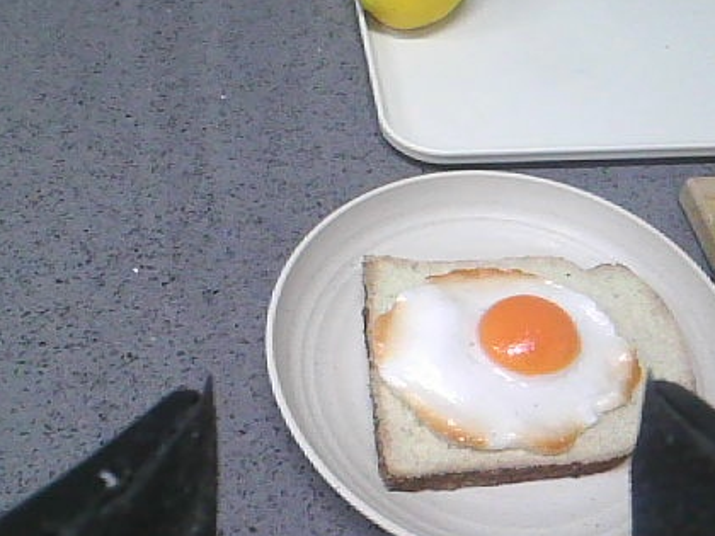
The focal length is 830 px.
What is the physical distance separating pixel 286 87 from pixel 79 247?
157mm

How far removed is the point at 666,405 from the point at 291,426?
0.220 m

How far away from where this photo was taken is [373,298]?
0.349m

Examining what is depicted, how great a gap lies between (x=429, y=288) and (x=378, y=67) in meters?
0.197

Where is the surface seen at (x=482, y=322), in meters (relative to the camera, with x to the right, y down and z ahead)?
(0.051, 0.022, 0.339)

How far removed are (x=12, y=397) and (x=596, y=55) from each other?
0.389m

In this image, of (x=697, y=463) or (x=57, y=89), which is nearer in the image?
(x=697, y=463)

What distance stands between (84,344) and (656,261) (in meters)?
0.252

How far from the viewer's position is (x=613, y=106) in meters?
0.489

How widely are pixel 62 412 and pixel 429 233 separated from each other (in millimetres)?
176

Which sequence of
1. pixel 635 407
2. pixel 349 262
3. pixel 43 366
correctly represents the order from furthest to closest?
pixel 349 262, pixel 43 366, pixel 635 407

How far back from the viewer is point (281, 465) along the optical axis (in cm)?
32.3

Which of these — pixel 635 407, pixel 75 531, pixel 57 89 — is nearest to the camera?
pixel 75 531

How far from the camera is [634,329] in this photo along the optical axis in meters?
0.348

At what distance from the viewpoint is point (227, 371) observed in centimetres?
35.1

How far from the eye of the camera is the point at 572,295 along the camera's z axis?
0.354 m

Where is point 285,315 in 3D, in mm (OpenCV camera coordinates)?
(-29, 19, 346)

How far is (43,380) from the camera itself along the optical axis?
0.344 meters

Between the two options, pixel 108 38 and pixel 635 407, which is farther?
pixel 108 38

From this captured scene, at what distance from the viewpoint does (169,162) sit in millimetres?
435

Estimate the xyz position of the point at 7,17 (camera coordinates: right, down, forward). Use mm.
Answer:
(-207, -149, 514)

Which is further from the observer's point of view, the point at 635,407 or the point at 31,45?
the point at 31,45

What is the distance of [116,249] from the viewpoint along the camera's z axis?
0.393m
